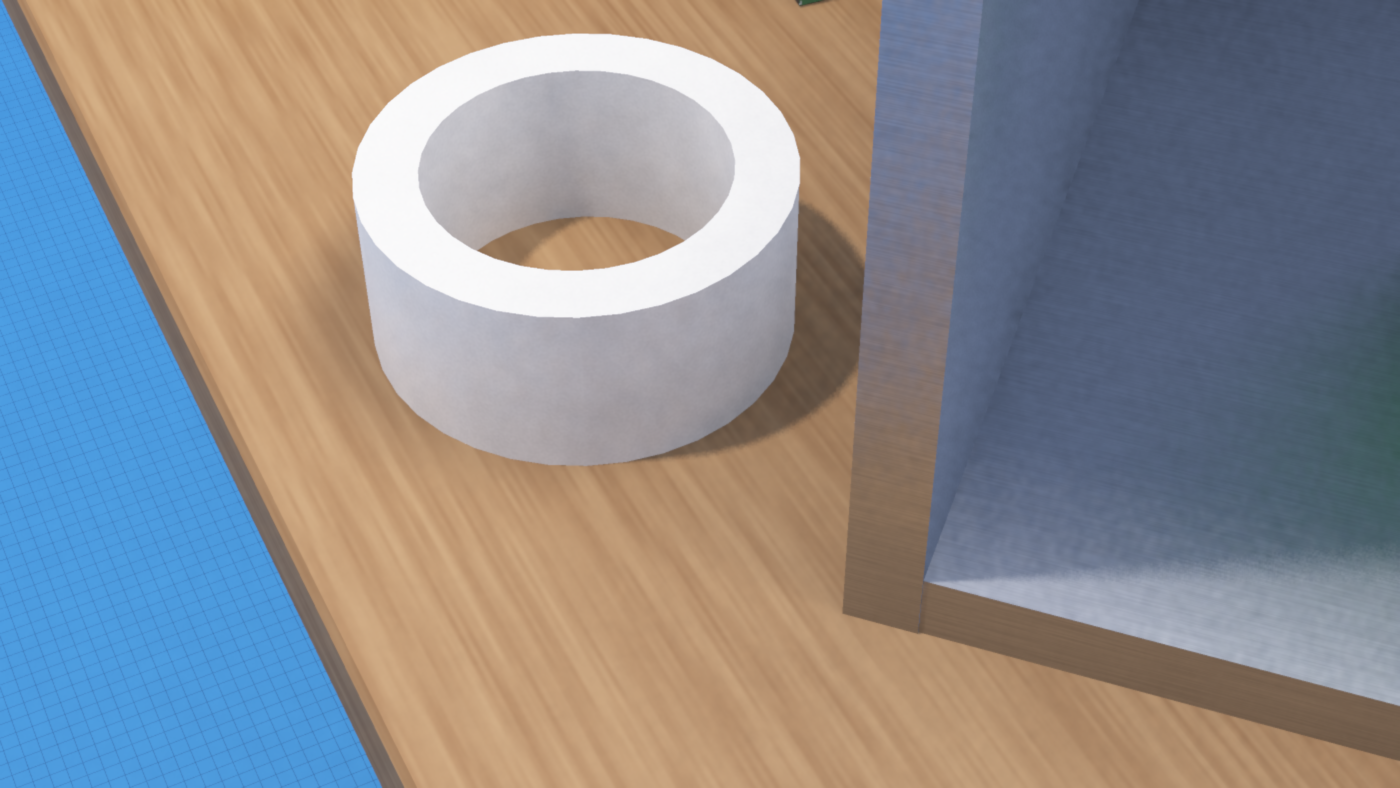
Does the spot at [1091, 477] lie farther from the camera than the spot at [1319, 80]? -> no
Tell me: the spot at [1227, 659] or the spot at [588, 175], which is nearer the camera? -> the spot at [1227, 659]
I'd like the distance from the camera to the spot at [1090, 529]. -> 0.49 metres
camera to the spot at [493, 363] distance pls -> 0.51 metres
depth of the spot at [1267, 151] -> 0.59 metres
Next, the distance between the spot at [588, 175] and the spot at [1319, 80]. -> 0.20 metres
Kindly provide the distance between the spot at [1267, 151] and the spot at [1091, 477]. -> 0.13 metres
